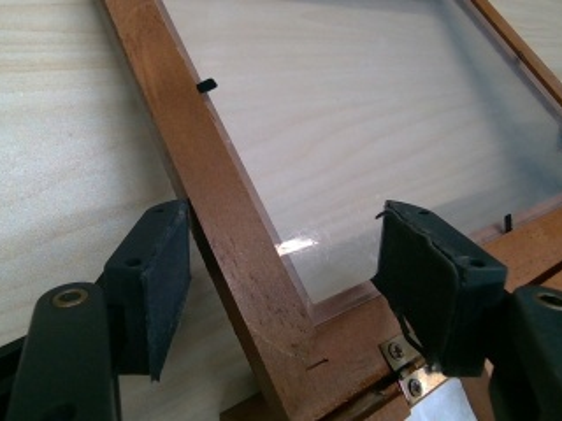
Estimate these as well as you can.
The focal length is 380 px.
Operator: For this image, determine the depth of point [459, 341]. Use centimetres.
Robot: 7.4 centimetres
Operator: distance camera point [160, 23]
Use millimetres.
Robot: 124 millimetres
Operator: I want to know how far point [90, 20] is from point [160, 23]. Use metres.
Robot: 0.039 metres
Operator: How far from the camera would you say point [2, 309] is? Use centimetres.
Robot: 10.0 centimetres
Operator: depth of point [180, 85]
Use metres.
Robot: 0.116 metres
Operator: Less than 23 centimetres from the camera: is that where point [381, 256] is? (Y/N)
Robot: Y
